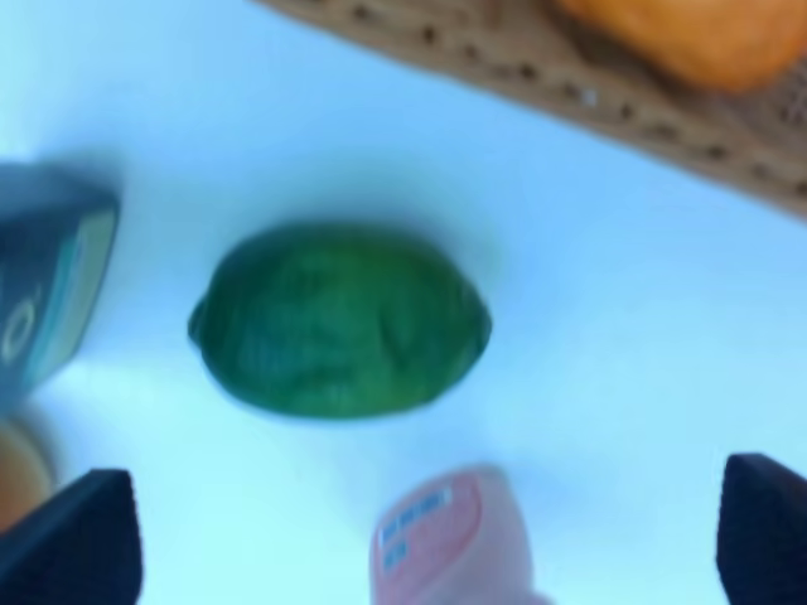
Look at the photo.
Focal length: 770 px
- TCP line-up move for the pink bottle: right 1.4 centimeters; down 8.8 centimeters
- TCP to the pink bottle along tool axis: 9.2 centimeters
